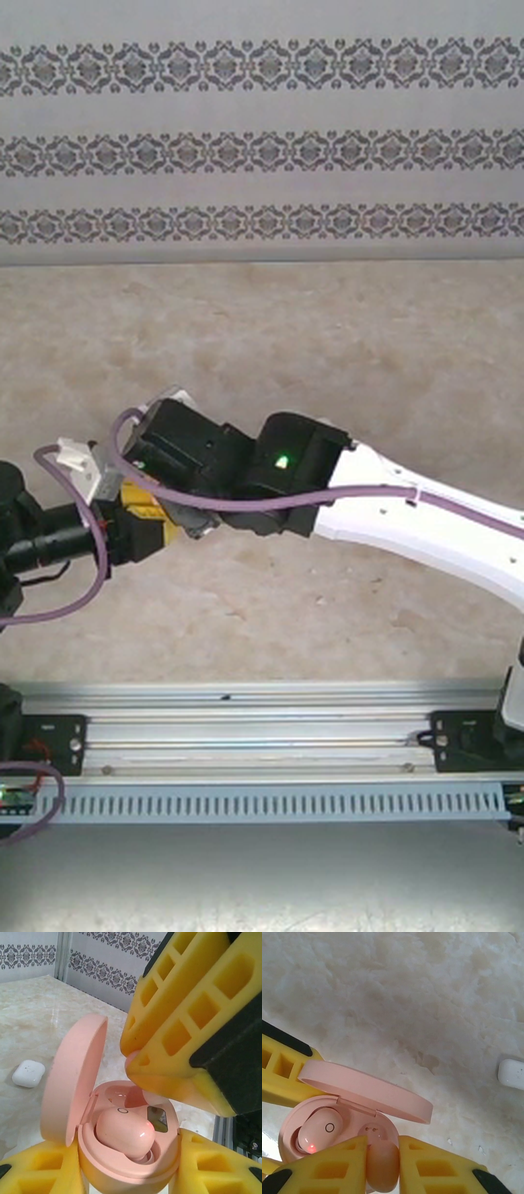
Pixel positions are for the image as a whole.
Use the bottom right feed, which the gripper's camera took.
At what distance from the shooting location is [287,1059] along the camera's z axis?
0.100 meters

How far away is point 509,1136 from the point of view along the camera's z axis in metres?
0.350

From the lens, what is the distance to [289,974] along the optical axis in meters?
0.350

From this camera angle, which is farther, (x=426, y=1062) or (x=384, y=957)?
(x=384, y=957)

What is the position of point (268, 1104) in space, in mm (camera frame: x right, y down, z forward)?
(-185, 61, 307)

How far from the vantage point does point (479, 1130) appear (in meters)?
0.345

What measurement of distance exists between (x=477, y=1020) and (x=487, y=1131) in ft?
0.613

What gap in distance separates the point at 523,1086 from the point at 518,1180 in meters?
0.146

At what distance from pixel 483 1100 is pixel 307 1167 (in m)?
0.340

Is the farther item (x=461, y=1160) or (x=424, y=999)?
(x=424, y=999)

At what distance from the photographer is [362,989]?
14.28 inches

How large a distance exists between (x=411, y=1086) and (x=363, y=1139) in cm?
26.2

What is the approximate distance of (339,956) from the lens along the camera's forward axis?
1.210 feet

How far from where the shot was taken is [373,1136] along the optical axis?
10.5cm

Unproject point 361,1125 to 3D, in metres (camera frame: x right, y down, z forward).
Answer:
(-0.016, 0.031, 0.105)

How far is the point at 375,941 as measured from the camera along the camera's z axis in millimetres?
384

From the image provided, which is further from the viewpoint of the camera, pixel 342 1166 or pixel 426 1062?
pixel 426 1062
